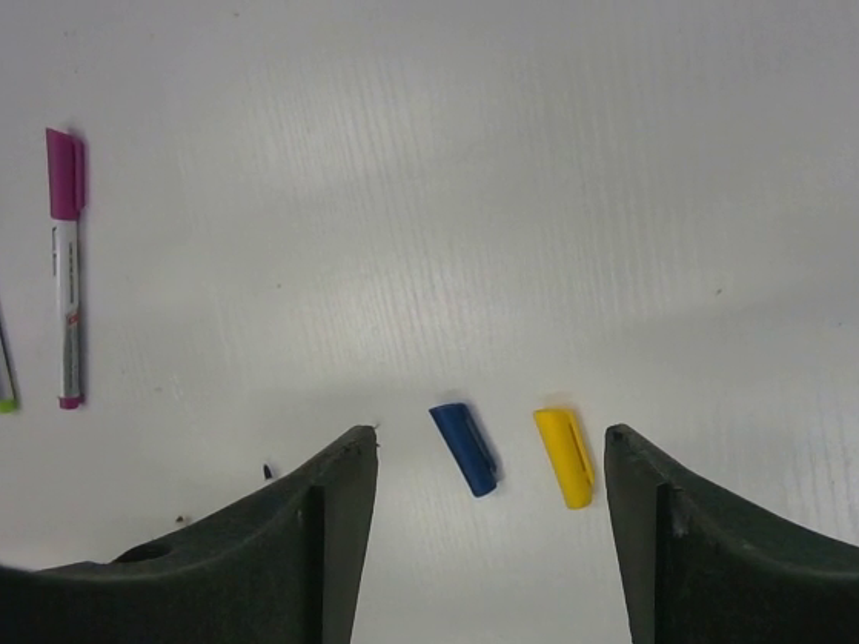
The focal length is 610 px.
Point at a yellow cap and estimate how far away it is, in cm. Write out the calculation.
Position in the image: (557, 423)
Opposite edges: (551, 408), (587, 505)
Size in the image = sqrt((587 - 551)^2 + (505 - 408)^2) = 103 px
Actual size ≈ 4.1 cm
Depth = focal length * actual size / size in the image = 610 * 4.1 / 103 = 24.3 cm
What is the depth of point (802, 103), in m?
0.193
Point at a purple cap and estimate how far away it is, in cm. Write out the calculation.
Position in the image: (65, 149)
Opposite edges: (65, 134), (65, 219)
Size in the image = 219 - 134 = 85 px
Actual size ≈ 3.9 cm
Depth = focal length * actual size / size in the image = 610 * 3.9 / 85 = 28.0 cm
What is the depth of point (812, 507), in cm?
21.7
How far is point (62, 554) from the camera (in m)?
0.355
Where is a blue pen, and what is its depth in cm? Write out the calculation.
Position in the image: (455, 420)
Opposite edges: (446, 404), (492, 489)
Size in the image = sqrt((492 - 446)^2 + (489 - 404)^2) = 97 px
Actual size ≈ 4.0 cm
Depth = focal length * actual size / size in the image = 610 * 4.0 / 97 = 25.2 cm
